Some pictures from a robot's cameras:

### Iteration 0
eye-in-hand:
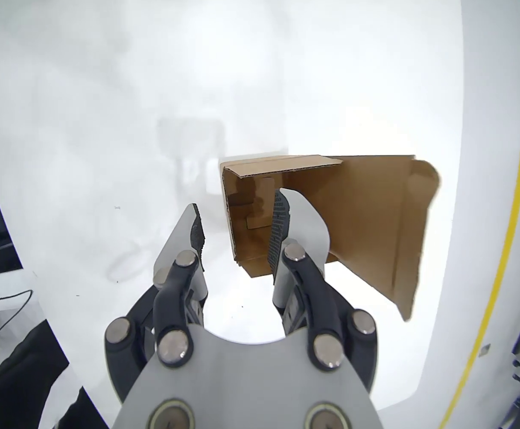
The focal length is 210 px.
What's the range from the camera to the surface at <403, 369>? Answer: around 37.8 centimeters
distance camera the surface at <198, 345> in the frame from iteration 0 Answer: around 6.0 centimeters
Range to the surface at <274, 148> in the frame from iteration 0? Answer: around 24.6 centimeters

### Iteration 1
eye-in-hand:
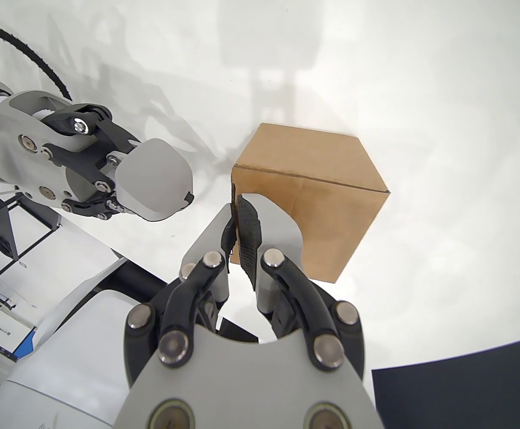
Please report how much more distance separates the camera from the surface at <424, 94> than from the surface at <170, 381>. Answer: around 8.2 centimeters
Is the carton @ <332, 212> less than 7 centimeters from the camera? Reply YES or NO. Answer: NO

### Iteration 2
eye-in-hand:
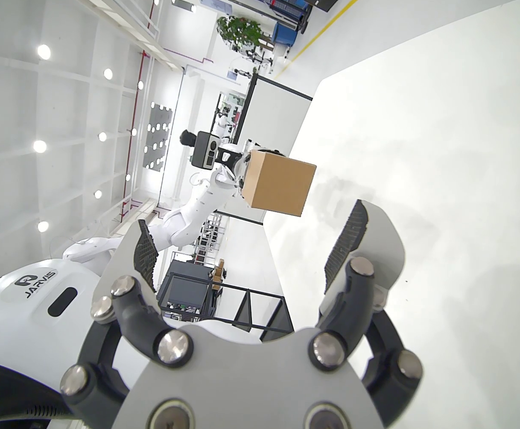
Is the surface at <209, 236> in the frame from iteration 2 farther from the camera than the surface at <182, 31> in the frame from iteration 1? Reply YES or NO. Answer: YES
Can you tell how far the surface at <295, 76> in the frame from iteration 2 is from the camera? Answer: around 359.9 centimeters
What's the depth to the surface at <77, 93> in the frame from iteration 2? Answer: around 388.1 centimeters
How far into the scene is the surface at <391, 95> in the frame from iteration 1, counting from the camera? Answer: around 13.8 centimeters
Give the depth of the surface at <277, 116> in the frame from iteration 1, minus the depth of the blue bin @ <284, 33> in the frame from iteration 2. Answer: -385.1 centimeters
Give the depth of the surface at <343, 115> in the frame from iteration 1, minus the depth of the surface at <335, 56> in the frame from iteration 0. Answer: -7.8 centimeters
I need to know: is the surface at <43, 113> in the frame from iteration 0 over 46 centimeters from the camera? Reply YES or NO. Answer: NO
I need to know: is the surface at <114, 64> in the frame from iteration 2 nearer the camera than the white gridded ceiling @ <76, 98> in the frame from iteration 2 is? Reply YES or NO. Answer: NO
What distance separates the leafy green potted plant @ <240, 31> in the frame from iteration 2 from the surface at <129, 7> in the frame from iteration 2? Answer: around 246.0 centimeters
